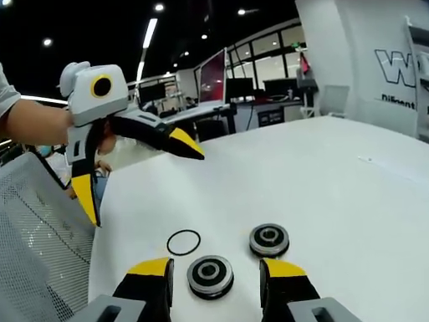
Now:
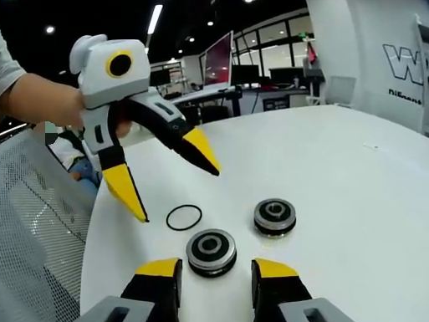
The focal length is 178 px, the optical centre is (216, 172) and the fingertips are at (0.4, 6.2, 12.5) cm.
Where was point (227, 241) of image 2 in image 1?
[224, 267]
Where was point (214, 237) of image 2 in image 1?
[212, 264]
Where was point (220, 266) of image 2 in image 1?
[218, 289]
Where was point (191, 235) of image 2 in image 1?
[191, 261]
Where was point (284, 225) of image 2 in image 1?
[278, 249]
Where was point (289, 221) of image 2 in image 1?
[283, 245]
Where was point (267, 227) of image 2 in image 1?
[261, 252]
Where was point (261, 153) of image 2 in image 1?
[256, 173]
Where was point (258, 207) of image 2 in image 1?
[253, 233]
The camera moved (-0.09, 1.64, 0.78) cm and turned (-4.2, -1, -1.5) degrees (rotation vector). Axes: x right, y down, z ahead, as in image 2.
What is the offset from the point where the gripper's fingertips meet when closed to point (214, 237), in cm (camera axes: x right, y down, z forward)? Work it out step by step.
Same point in image 1: (212, 264)
Lens distortion: too large to triangulate
Estimated depth ≈ 14.2 cm
Right of the camera ≈ -0.2 cm
Down from the camera ≈ 5.5 cm
Offset = (right, down, depth) - fingertips = (-0.2, 5.5, 14.2) - (0.4, 6.2, 12.5) = (-0.6, -0.7, 1.7) cm
Between the fingers? no
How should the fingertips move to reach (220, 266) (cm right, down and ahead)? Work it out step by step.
Same point in image 1: (218, 289)
Lens distortion: too large to triangulate
Estimated depth ≈ 12.2 cm
Right of the camera ≈ 0.3 cm
Down from the camera ≈ 7.2 cm
Offset = (right, down, depth) - fingertips = (0.3, 7.2, 12.2) - (0.4, 6.2, 12.5) = (-0.1, 1.0, -0.3) cm
Between the fingers? yes
